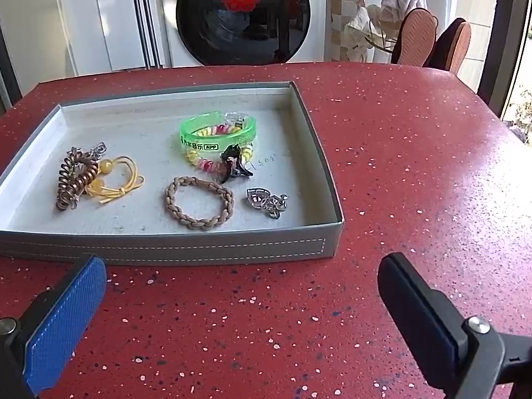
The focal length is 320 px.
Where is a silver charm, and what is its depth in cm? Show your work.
Pixel: (259, 198)
Endpoints: (246, 197), (285, 208)
Apparent size = sqrt((285 - 246)^2 + (208 - 197)^2) = 41 px
True size ≈ 3.1 cm
Depth = focal length * true size / apparent size = 320 * 3.1 / 41 = 24.2 cm
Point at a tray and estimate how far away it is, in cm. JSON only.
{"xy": [19, 221], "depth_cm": 24.7}
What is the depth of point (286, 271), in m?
0.206
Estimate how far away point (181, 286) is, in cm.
20.1
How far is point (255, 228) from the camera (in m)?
0.234
